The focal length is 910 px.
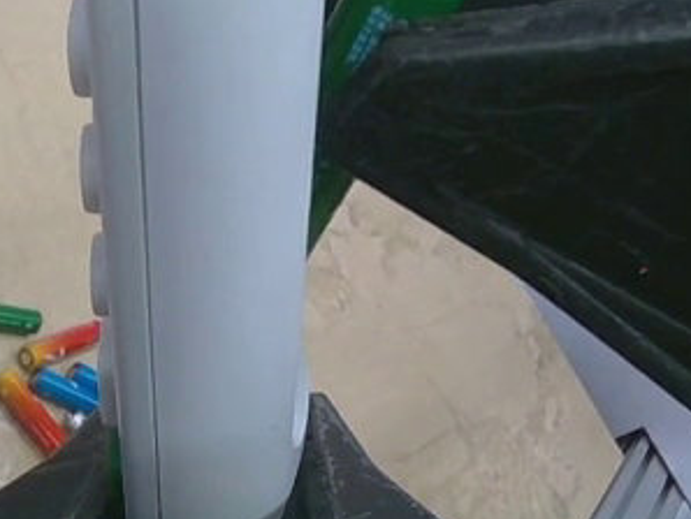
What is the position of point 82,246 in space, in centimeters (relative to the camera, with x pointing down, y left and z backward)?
(-0.6, 12.3, -41.3)

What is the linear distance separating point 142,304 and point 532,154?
0.131ft

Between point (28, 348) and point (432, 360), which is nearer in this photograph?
point (28, 348)

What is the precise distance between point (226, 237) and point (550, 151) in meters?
0.033

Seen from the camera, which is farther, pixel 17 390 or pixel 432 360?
pixel 432 360

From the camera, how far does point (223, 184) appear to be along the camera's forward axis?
0.249ft

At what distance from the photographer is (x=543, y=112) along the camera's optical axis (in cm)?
8.6

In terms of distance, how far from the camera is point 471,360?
65.6 centimetres

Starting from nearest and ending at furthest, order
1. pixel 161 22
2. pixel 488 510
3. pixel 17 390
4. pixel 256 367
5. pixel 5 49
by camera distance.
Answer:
pixel 161 22, pixel 256 367, pixel 17 390, pixel 5 49, pixel 488 510

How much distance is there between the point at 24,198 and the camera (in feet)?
1.313

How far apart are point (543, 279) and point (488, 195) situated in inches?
0.53

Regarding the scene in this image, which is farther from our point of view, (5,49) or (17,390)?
(5,49)

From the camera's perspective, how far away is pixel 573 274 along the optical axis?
99 mm

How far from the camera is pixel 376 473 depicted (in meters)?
0.105

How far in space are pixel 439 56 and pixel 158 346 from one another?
3.7 centimetres

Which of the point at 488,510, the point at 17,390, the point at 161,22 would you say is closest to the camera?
the point at 161,22

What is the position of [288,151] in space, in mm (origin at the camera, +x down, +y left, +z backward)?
(-9, 5, -78)

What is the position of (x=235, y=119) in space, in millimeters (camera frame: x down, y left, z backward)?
(-11, 9, -73)

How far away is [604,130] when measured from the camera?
0.088m

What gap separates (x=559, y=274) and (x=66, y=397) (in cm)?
29.5

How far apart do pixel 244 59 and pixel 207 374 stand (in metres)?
0.031

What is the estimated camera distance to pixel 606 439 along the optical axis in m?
0.768

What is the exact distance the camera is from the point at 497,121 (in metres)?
0.086
